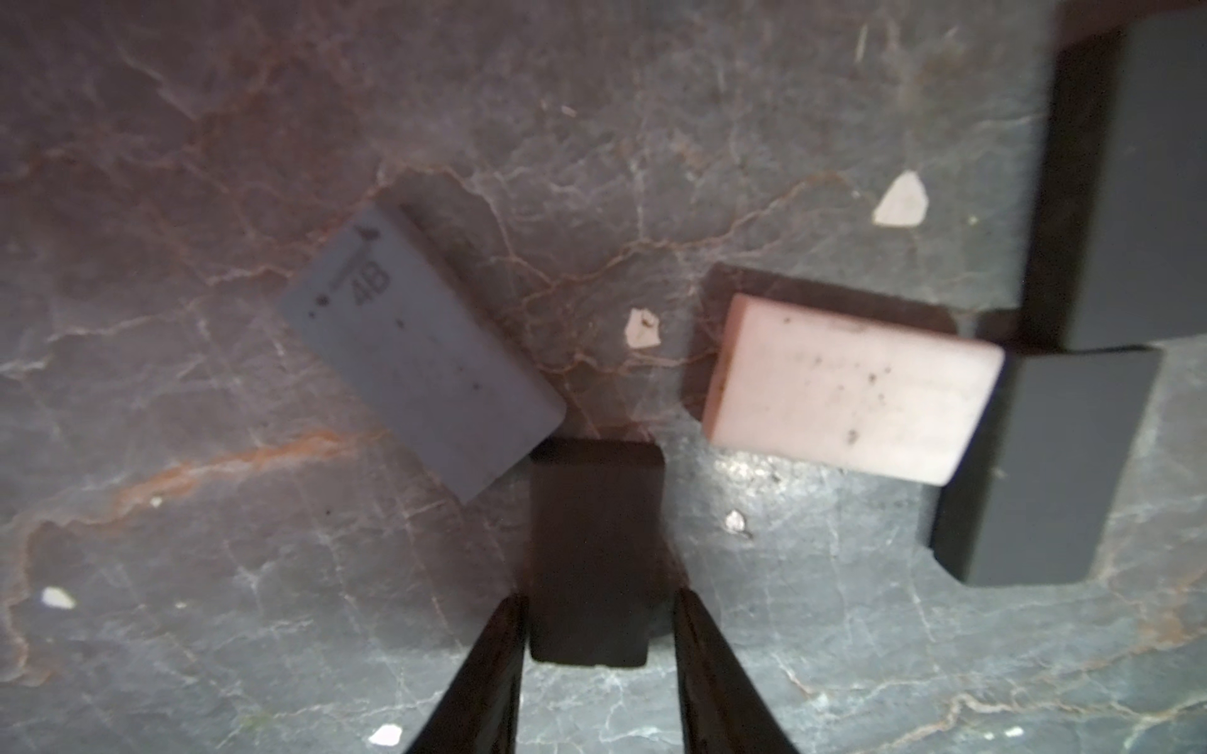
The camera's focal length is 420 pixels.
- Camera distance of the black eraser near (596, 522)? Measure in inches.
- 3in
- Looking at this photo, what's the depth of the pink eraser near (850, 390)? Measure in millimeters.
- 71mm
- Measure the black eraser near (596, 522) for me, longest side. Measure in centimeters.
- 5cm
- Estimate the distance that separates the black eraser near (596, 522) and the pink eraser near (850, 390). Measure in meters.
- 0.05m
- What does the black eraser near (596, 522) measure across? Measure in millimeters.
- 24mm
